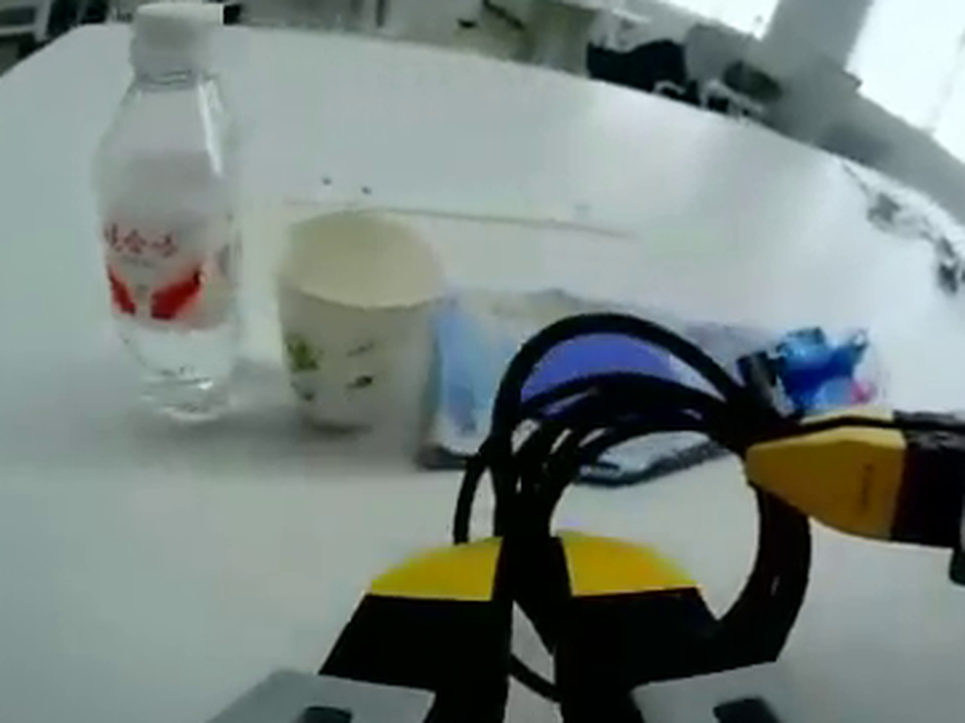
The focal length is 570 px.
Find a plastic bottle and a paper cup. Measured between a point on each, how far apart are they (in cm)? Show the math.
Plastic bottle: pixel (166, 160), depth ≈ 15.7 cm
Paper cup: pixel (360, 280), depth ≈ 21.7 cm
Gap across the image ≈ 6.7 cm
Depth gap = 21.7 - 15.7 = 6.0 cm
Distance = √(gap across the image² + depth gap²) = √(6.7² + 6.0²) = 9.0 cm
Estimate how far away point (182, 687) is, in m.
0.135
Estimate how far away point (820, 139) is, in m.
1.765
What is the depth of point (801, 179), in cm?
93.2
